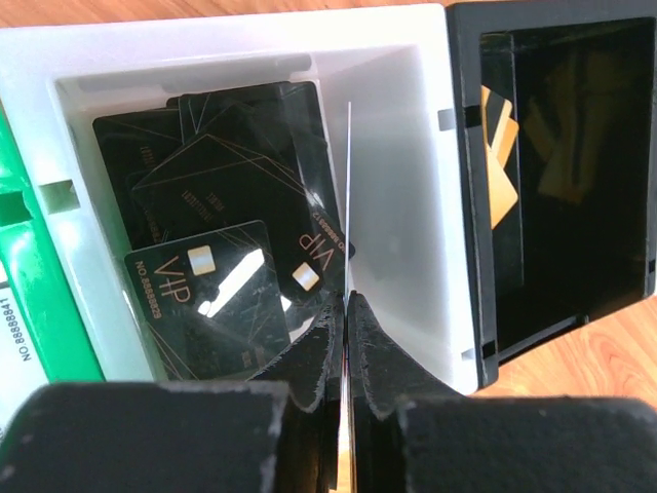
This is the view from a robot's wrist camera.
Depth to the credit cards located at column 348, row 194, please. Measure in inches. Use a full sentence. Measured from the camera, the credit cards located at column 348, row 194 is 8 inches away.
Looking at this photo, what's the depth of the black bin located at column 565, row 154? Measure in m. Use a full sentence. The estimated depth of the black bin located at column 565, row 154 from the camera is 0.24 meters.
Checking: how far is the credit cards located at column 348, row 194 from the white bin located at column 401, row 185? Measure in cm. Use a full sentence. The actual distance between the credit cards located at column 348, row 194 and the white bin located at column 401, row 185 is close to 4 centimeters.
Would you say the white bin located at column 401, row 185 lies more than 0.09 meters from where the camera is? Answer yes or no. Yes.
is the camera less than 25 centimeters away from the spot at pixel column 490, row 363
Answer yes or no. Yes.
